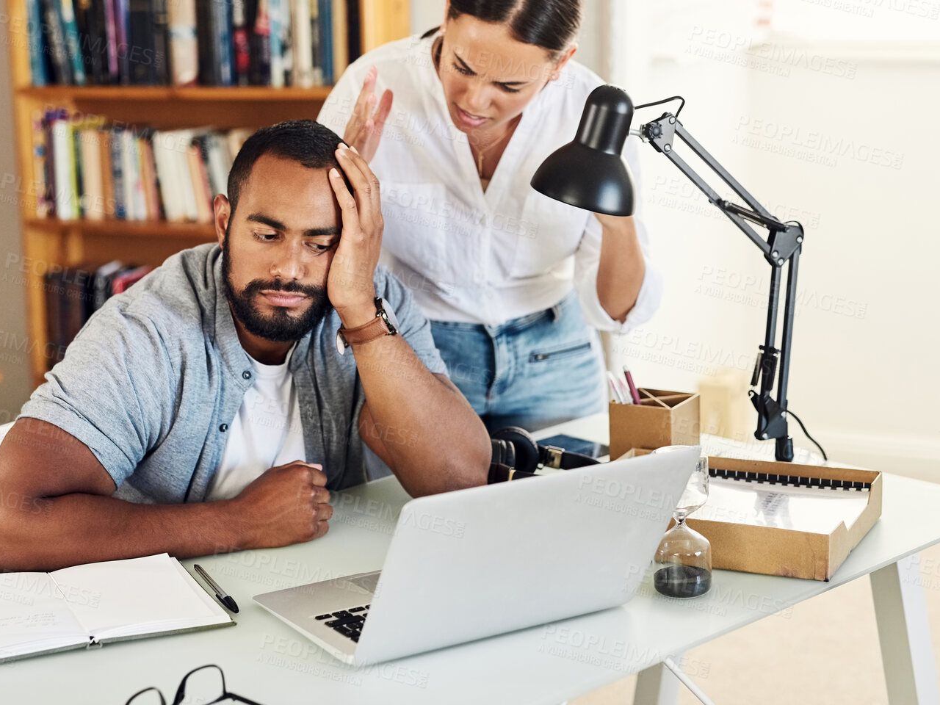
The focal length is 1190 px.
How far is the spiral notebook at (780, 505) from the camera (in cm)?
148.2
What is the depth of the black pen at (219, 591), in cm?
127.1
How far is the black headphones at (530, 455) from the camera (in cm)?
168.9
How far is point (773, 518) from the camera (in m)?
1.34
